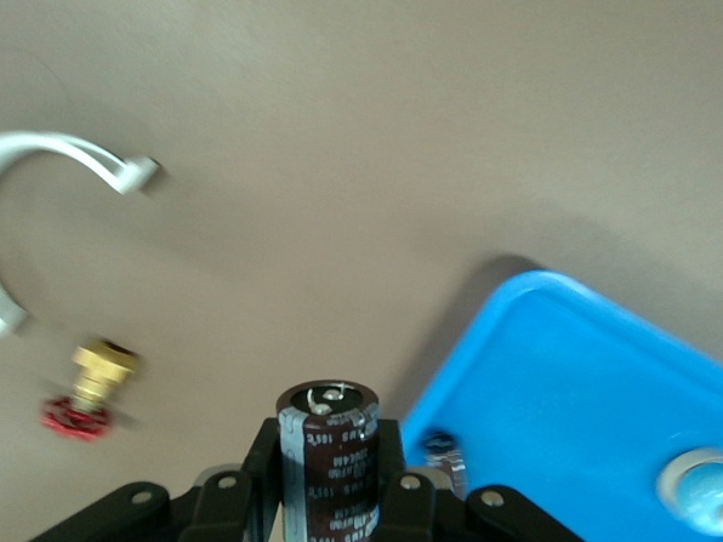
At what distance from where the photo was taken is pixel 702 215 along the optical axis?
0.33m

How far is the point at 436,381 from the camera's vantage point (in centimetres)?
34.2

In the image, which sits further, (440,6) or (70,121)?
(70,121)

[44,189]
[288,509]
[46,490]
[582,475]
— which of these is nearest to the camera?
[288,509]

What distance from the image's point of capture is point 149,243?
0.36 meters

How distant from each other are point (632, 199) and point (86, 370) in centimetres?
42.8

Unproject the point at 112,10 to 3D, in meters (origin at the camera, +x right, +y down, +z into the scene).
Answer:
(-0.169, -0.176, 0.320)

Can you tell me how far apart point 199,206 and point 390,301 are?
16.0cm

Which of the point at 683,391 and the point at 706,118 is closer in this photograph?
the point at 706,118

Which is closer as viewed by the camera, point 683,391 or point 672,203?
point 672,203

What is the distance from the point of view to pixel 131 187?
34.8 centimetres

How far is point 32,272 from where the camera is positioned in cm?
37.2

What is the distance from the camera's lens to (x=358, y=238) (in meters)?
0.35

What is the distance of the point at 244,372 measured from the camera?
38.5 centimetres

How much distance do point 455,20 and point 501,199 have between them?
0.12 m

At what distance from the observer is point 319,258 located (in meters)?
0.36

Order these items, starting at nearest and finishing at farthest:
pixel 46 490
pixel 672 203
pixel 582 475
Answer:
pixel 672 203 < pixel 582 475 < pixel 46 490

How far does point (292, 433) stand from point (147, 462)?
35.6 cm

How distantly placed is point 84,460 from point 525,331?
0.40m

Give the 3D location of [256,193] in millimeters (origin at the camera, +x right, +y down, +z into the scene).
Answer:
(-77, -57, 346)

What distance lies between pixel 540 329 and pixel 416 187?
144 mm

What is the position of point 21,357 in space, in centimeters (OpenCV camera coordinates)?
(-28.9, 7.3, 39.3)

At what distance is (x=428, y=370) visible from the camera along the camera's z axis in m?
0.38
